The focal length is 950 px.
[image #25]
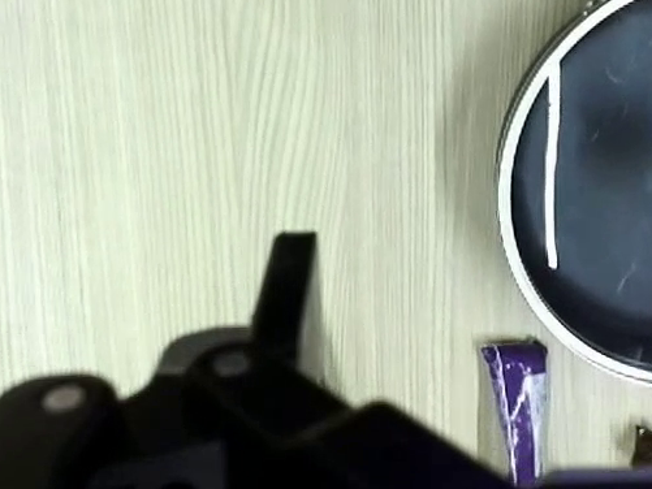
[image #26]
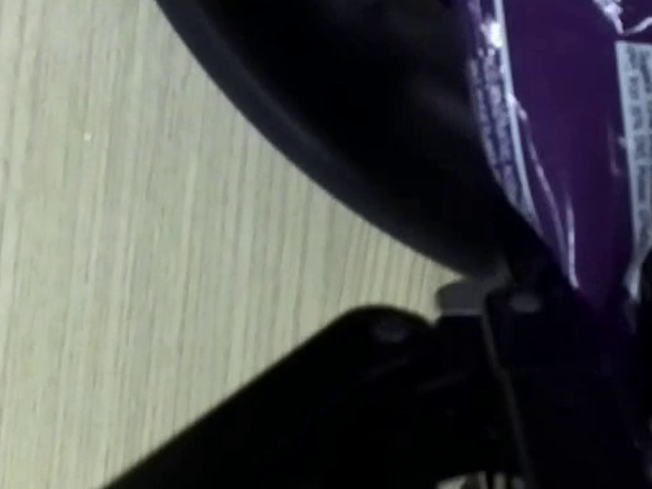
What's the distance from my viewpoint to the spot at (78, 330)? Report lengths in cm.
It's about 27.7 cm away.
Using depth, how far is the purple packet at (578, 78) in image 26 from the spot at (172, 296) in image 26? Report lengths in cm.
Somewhere around 15.8 cm.
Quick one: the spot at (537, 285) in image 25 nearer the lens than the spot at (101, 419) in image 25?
No.
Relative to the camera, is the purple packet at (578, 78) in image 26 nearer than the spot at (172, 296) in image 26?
Yes.
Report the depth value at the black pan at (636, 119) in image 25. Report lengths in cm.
I'd say 62.4 cm.
